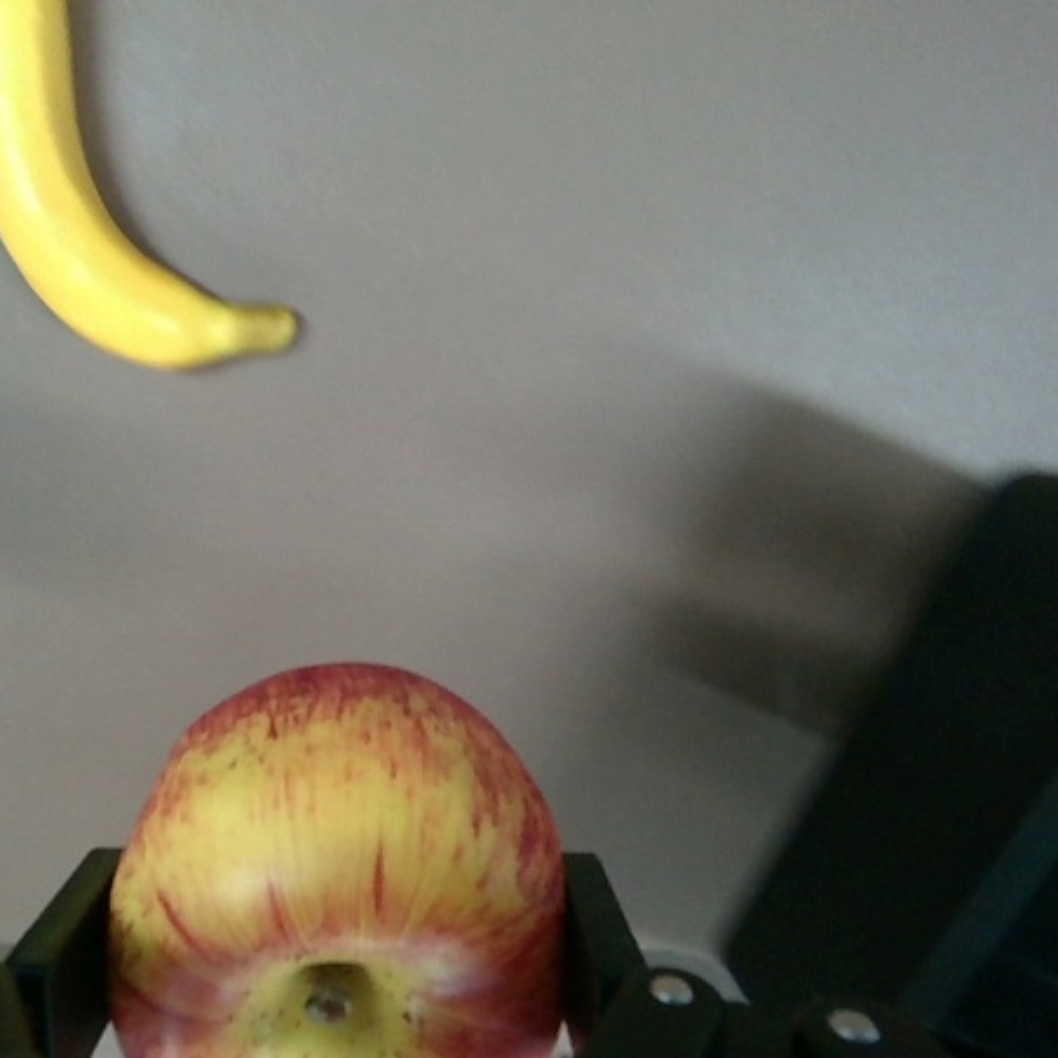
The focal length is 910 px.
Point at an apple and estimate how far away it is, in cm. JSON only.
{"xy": [336, 892], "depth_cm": 12.1}
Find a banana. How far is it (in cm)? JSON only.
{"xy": [106, 292], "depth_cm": 33.3}
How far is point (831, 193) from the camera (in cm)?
34.8
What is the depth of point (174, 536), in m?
0.397
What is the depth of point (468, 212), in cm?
35.4
